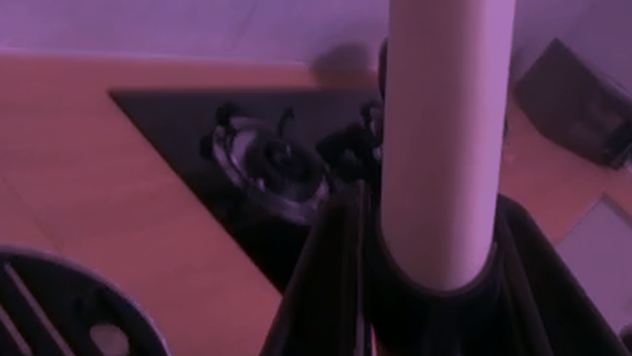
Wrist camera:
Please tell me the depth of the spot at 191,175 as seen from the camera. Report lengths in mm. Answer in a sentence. In camera coordinates, the spot at 191,175 has a depth of 764 millimeters.
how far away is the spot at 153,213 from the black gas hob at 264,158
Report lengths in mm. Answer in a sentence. Going straight from the black gas hob at 264,158 to the spot at 153,213 covers 175 millimeters.
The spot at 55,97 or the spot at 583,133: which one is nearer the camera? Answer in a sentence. For the spot at 55,97 versus the spot at 583,133, closer to the camera is the spot at 55,97.
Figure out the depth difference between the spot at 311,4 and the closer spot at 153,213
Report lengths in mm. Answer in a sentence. Depth-wise, the spot at 311,4 exceeds the spot at 153,213 by 373 millimeters.
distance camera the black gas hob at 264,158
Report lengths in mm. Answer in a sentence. The estimated depth of the black gas hob at 264,158 from the camera is 792 millimeters.
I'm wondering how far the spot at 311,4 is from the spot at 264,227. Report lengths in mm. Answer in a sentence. The segment joining the spot at 264,227 and the spot at 311,4 has a length of 462 millimeters.
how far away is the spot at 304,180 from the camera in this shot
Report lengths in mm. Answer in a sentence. Relative to the camera, the spot at 304,180 sits at a depth of 812 millimeters.
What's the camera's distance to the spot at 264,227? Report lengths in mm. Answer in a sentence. The camera depth at the spot at 264,227 is 764 millimeters.
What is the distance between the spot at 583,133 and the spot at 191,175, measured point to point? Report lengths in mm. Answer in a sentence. The direct distance between the spot at 583,133 and the spot at 191,175 works out to 1406 millimeters.
